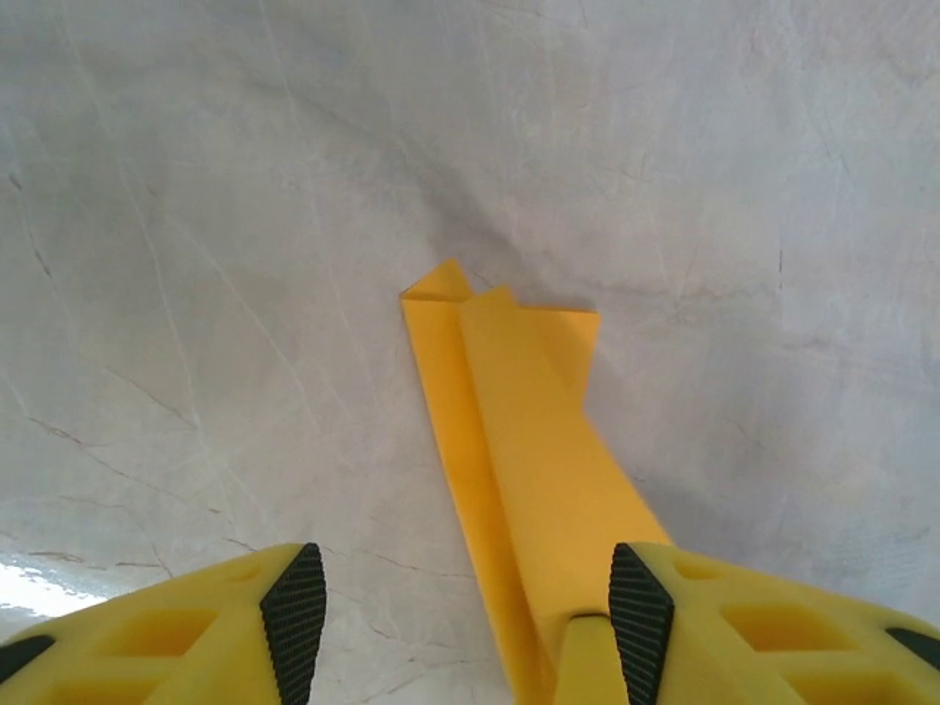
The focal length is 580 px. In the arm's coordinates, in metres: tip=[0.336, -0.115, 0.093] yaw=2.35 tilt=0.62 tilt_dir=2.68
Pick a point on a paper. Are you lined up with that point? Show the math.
Paper: pixel (522, 442)
Spot straight below the gripper: (305, 426)
Offset right in the image ≈ 0.057 m
Offset up in the image ≈ -0.012 m
Image right, in the arm's axes = (cos(yaw), sin(yaw)) = (cos(2.35), sin(2.35)) = (-0.703, 0.711)
Image up, in the arm's axes = (-sin(yaw), cos(yaw)) = (-0.711, -0.703)
Move = offset right · image right + offset up · image up = 0.057 · (-0.703, 0.711) + (-0.012) · (-0.711, -0.703) = (-0.032, 0.049) m
Target = tip + move = (0.336, -0.115) + (-0.032, 0.049) = (0.304, -0.066) m
Distance to move = √((-0.032)² + 0.049²) = 0.059 m
Lined up (within 0.02 m)? 0.059 ≥ 0.02, so no
